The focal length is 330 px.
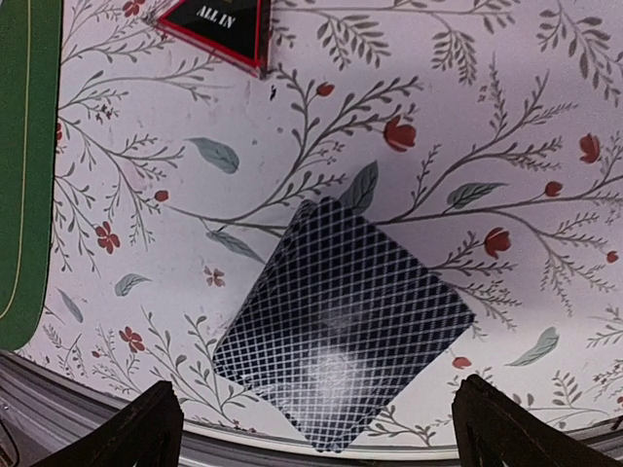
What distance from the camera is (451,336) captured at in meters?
0.093

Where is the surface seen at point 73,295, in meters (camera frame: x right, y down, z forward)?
(-0.156, 0.041, 0.175)

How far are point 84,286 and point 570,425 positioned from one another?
30.3 cm

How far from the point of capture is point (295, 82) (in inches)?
4.64

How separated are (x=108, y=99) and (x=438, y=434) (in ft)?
0.794

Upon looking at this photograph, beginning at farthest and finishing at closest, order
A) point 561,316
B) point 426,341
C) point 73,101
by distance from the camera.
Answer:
1. point 73,101
2. point 561,316
3. point 426,341

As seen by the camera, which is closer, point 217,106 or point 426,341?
point 426,341

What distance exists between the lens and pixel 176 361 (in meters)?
0.166

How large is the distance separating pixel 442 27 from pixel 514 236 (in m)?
0.085

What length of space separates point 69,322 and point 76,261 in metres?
0.056

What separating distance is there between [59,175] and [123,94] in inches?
2.72

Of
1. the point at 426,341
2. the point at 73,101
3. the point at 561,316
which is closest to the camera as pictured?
the point at 426,341

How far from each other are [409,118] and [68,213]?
0.188 m

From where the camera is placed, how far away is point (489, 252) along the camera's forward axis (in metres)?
0.118

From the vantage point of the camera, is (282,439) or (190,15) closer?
(190,15)

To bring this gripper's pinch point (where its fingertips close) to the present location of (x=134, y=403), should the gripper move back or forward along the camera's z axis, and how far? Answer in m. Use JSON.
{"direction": "back", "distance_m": 0.019}

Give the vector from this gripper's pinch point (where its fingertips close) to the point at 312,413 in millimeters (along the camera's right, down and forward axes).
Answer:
(-1, 20, 25)

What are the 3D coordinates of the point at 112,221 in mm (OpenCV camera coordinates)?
(-105, -5, 152)

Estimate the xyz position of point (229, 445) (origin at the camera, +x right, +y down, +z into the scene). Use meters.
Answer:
(-0.061, 0.156, 0.204)

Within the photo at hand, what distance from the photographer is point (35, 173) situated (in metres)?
0.158

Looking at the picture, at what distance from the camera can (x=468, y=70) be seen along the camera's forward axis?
104 mm

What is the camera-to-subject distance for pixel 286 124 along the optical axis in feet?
0.403

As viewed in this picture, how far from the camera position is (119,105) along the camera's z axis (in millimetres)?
136

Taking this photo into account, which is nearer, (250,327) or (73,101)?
(250,327)

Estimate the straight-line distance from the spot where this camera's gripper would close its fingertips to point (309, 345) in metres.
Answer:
0.023

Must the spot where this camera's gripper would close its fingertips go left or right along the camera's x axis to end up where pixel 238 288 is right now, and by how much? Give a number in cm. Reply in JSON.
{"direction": "left", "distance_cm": 3.5}

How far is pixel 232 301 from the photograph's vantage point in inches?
5.79
